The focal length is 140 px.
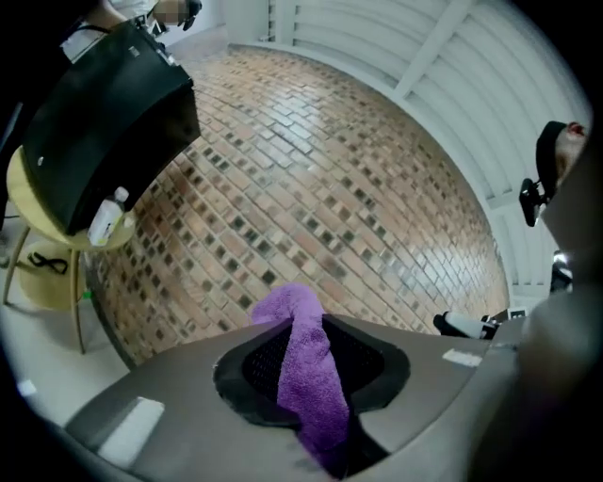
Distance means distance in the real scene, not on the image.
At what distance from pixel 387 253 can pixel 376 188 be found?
294 mm

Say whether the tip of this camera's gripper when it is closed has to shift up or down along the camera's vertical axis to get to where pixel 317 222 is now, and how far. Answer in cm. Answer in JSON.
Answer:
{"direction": "up", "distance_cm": 12.6}

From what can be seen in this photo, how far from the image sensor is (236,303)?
1.487 ft

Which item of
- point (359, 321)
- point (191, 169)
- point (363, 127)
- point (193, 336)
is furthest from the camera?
point (363, 127)

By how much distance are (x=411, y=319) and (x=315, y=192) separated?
0.72 meters

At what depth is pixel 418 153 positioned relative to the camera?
2.187 feet

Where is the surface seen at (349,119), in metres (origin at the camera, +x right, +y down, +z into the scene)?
(0.243, -0.690, 0.630)

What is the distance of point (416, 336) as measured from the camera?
5.1cm

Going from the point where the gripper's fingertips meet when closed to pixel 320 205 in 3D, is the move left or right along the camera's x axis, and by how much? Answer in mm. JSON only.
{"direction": "right", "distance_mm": 51}

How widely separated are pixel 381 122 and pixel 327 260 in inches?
35.58

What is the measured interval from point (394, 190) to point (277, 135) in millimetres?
611

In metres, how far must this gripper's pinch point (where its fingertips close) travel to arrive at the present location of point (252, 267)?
0.42

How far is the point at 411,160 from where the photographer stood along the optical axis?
2.116 feet

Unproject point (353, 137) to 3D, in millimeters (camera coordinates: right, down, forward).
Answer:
(246, -534, 611)

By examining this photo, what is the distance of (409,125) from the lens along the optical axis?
0.70m

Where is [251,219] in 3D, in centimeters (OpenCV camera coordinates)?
(-20.1, -8.2, 50.1)

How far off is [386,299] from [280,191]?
61.7 centimetres

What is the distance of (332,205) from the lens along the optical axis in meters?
0.54

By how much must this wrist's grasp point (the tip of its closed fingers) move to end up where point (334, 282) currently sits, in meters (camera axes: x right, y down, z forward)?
(0.096, 0.097, 0.395)

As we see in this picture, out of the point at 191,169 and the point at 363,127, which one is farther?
the point at 363,127

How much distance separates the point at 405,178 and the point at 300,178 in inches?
21.85

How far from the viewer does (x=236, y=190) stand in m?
0.51

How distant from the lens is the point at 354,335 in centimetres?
6.7

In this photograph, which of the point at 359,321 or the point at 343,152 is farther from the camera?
the point at 343,152

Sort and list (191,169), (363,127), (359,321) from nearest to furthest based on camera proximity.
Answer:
(359,321)
(191,169)
(363,127)

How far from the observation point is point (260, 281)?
47.6cm

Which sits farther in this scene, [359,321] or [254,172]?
[254,172]
